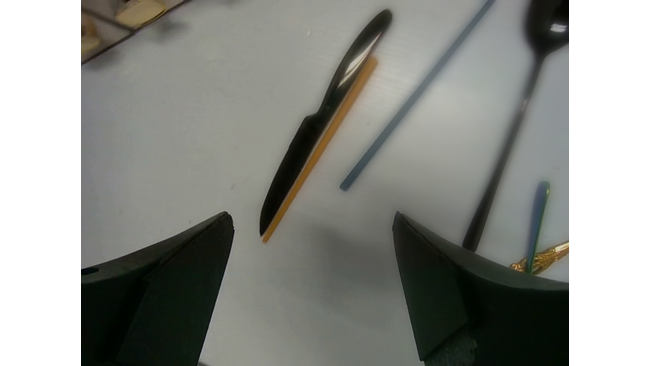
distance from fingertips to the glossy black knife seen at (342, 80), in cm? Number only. 14.0
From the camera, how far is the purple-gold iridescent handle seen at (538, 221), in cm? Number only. 22.4
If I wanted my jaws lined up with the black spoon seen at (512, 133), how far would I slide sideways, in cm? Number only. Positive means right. 14.5
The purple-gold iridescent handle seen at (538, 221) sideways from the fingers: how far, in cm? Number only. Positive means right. 16.8
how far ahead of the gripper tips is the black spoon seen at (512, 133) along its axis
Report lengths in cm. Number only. 9.0
